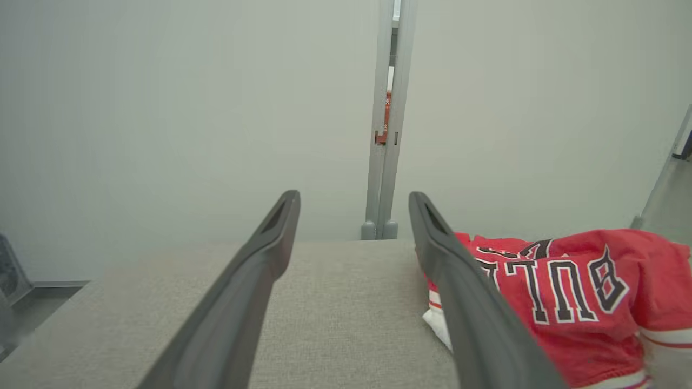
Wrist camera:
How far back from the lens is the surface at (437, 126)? Approx. 69.1 centimetres.
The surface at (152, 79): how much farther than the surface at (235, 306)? Approx. 49.3 centimetres.
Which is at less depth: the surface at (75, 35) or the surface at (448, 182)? The surface at (75, 35).
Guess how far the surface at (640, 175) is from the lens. Approx. 87.1 centimetres.
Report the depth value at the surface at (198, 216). Approx. 68.0 centimetres.
